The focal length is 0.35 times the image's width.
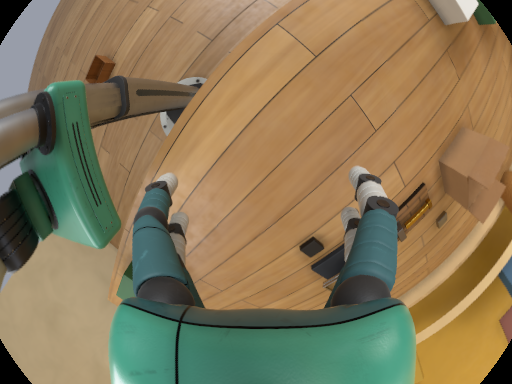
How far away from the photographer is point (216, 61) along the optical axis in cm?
86.9

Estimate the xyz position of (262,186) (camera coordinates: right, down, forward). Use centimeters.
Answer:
(1.3, -1.1, 34.8)

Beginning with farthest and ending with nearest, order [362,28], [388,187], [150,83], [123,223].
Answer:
[123,223], [150,83], [388,187], [362,28]

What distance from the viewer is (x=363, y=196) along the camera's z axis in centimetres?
8.6

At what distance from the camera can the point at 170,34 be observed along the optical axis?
0.752 metres

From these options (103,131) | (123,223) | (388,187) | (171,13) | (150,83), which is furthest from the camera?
(123,223)

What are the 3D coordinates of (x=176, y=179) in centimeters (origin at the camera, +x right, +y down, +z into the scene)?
(-6.1, -1.0, 12.8)

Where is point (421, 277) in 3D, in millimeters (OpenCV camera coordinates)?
(849, 439, 551)

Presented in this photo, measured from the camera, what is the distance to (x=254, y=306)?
589 mm

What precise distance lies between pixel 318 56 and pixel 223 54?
920mm

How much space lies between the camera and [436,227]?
395 mm

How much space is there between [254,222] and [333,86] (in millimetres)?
319

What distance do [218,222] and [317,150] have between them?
0.261 meters

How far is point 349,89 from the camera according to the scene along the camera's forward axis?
0.251 metres

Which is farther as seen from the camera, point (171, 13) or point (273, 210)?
point (171, 13)

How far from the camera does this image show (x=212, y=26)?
0.746 metres

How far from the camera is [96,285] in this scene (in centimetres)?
123.2

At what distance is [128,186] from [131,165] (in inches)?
8.76

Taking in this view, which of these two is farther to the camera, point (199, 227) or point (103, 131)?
point (103, 131)

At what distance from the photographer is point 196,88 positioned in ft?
2.580

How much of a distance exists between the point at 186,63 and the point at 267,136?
1.028 m

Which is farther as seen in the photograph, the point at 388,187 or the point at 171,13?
the point at 171,13

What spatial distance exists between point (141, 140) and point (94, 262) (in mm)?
1655
